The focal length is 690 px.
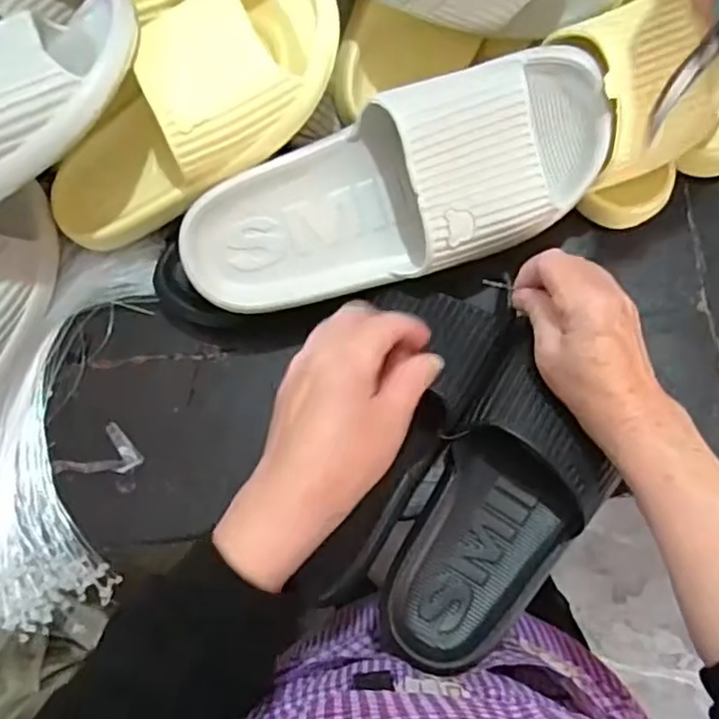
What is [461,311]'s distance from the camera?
46.1 cm

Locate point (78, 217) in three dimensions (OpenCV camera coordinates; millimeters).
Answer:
(-205, -104, 520)

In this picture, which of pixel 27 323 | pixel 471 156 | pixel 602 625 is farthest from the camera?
pixel 602 625

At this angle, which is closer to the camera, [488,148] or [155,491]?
[488,148]

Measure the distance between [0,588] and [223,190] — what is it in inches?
11.94

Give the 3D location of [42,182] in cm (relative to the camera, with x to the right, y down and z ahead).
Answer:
(-23.0, -12.9, 52.1)

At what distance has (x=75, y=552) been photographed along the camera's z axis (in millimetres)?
490

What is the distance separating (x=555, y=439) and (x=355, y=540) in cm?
14.4

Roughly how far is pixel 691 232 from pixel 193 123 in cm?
36.1

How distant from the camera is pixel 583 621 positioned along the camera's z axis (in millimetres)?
1312

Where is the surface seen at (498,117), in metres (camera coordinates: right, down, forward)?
(0.083, -0.145, 0.411)

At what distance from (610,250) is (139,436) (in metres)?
0.373

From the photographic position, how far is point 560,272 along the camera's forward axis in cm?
40.1

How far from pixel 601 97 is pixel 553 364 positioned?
168 mm

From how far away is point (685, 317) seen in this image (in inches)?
19.54

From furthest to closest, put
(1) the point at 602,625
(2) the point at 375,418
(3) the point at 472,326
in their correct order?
(1) the point at 602,625 > (3) the point at 472,326 > (2) the point at 375,418

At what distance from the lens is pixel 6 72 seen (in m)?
0.401

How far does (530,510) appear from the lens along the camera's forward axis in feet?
1.503

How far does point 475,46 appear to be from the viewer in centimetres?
49.8

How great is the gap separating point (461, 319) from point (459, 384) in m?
0.051

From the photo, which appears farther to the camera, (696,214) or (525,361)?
(696,214)

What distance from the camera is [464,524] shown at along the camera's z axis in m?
0.464

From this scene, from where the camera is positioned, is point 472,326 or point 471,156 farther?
point 472,326
